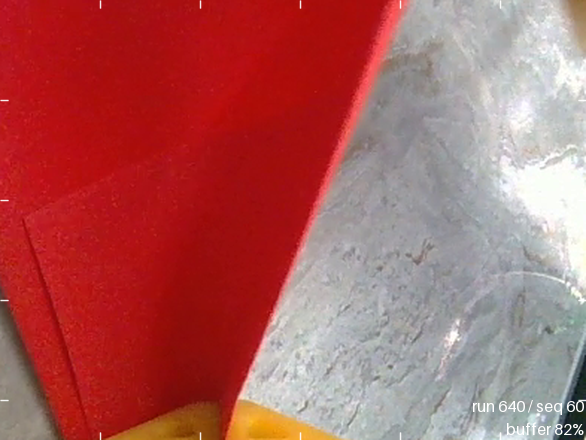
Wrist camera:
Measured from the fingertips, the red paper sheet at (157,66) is 2 inches away.
